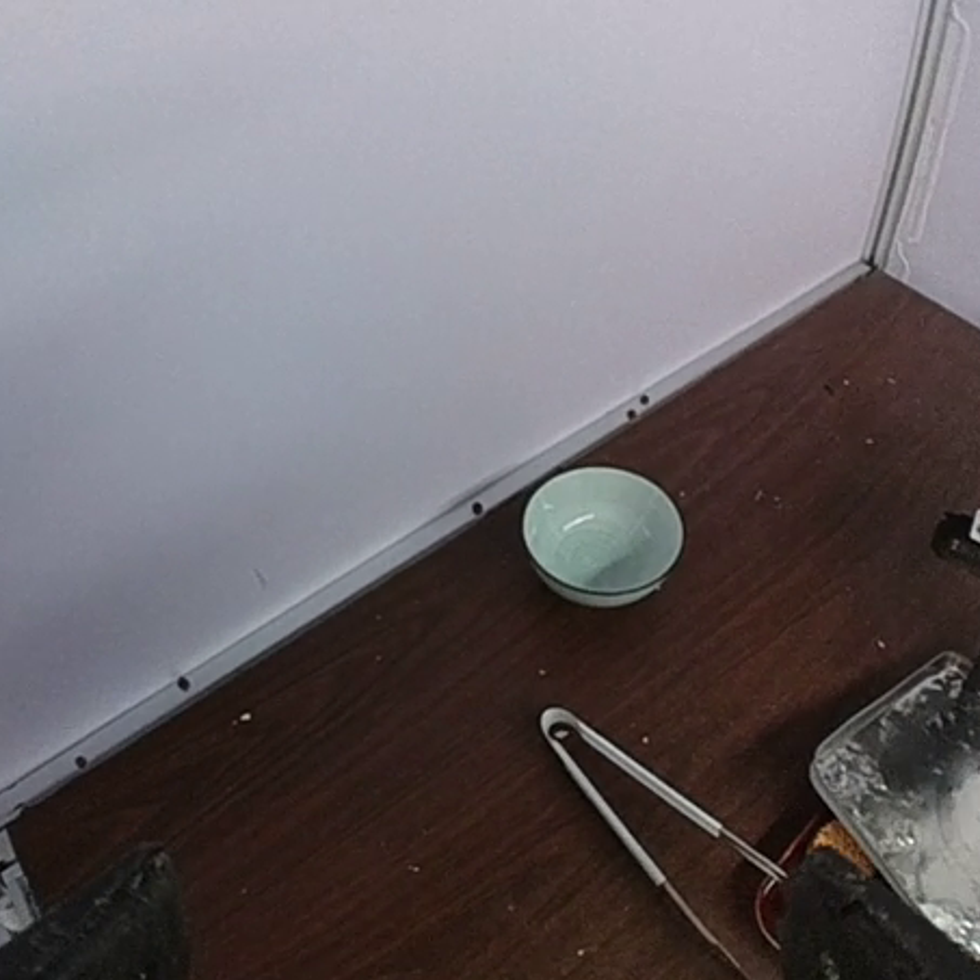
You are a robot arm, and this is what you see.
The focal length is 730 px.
If a marble started at the lid and rolled straight toward the right edge of the photo, would it cross the photo's centre line?
Answer: No.
If the wrist turned the camera toward the lid, would it be turning right or left?
Answer: Right.
